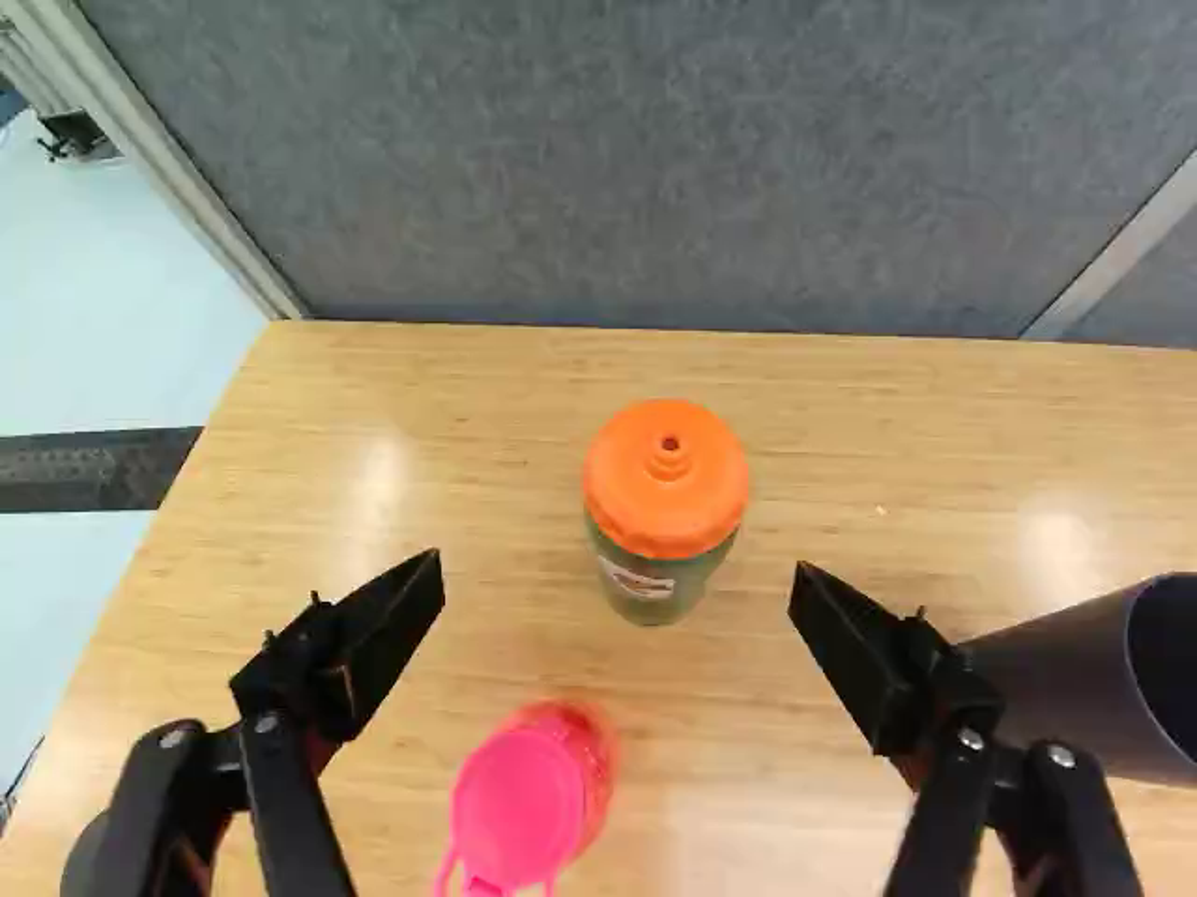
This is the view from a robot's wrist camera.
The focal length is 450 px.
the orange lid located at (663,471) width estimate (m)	0.07
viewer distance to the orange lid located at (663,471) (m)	0.17
